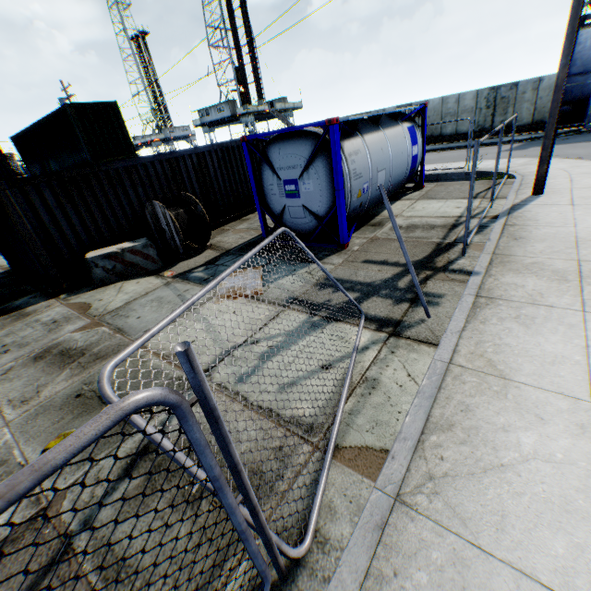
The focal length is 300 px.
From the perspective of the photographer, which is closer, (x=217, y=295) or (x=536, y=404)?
(x=536, y=404)

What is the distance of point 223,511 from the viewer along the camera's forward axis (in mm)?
2699

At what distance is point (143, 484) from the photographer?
3049 mm

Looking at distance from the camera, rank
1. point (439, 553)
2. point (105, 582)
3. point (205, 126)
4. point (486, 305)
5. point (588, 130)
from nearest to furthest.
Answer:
1. point (439, 553)
2. point (105, 582)
3. point (486, 305)
4. point (588, 130)
5. point (205, 126)

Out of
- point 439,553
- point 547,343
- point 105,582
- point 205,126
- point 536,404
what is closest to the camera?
point 439,553

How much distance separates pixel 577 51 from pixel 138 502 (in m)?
30.3

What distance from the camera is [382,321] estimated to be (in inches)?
188

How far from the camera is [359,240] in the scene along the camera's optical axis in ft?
26.9

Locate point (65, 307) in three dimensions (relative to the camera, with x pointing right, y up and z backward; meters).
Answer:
(-5.86, -0.29, -7.52)

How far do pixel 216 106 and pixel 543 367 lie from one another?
4926 centimetres

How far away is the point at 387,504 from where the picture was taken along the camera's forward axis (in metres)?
2.53

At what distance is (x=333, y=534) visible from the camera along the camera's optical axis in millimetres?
2408

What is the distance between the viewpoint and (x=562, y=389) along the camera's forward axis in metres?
3.21

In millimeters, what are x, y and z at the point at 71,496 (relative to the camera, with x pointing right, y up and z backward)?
(-2322, -2083, -3064)

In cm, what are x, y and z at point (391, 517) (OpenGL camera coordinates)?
(80, -183, -244)

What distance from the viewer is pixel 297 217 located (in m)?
8.29

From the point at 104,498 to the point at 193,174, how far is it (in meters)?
10.4

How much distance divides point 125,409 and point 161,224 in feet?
29.8

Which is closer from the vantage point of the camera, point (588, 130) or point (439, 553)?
point (439, 553)

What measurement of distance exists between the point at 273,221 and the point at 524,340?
6.80 m

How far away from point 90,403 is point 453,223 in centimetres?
895

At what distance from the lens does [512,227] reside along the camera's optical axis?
7.22 meters

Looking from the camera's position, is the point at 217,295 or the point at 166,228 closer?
the point at 217,295
